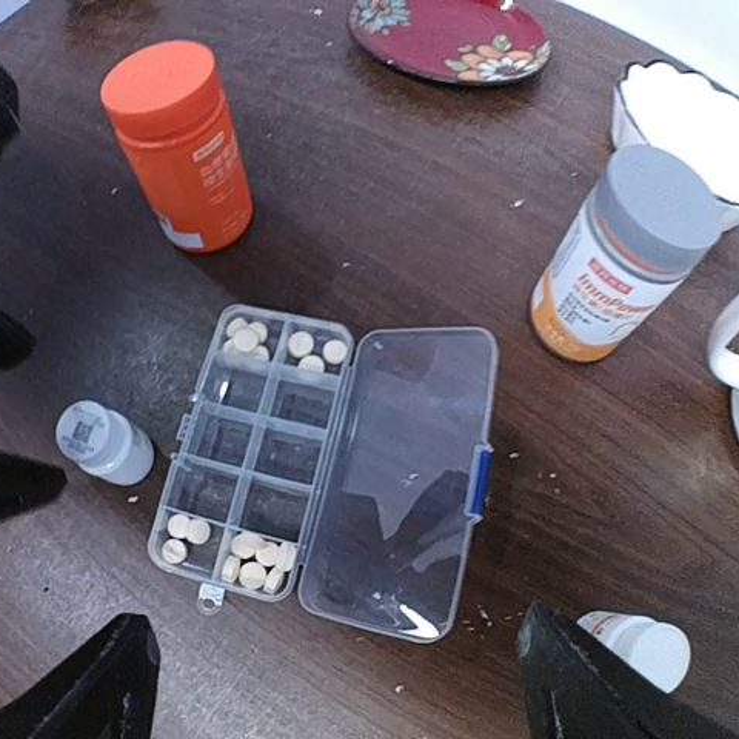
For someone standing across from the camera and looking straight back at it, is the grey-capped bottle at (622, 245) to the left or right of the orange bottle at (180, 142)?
left
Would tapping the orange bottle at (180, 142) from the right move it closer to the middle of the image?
no
